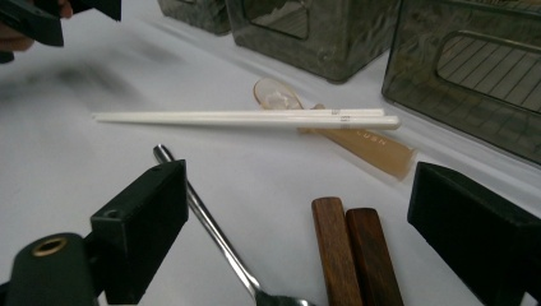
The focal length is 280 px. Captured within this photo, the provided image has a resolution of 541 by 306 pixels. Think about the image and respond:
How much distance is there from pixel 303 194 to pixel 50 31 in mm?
210

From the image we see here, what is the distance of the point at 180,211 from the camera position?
0.085 meters

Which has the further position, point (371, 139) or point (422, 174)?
point (371, 139)

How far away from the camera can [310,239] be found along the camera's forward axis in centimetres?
14.6

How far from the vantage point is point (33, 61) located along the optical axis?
35.3cm

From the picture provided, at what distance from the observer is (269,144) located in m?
0.197

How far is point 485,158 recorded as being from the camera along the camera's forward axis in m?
0.166

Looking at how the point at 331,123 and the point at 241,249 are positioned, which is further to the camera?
the point at 331,123

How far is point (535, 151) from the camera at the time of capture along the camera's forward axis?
0.153 meters

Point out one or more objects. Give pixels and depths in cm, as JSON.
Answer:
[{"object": "metal spoon", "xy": [211, 223], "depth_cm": 15.9}, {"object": "white chopsticks", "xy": [243, 117], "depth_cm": 20.0}]

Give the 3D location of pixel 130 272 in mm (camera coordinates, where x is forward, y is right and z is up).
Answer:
(62, -31, -27)

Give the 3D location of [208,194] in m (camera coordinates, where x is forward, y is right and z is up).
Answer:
(0.174, -0.038, -0.025)

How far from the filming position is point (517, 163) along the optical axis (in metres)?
0.161

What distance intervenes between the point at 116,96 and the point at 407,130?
0.260 metres

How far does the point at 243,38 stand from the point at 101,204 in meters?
0.210

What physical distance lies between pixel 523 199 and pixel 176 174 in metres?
0.175

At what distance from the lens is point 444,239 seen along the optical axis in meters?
0.080

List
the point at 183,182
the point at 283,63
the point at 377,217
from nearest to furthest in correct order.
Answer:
the point at 183,182 → the point at 377,217 → the point at 283,63
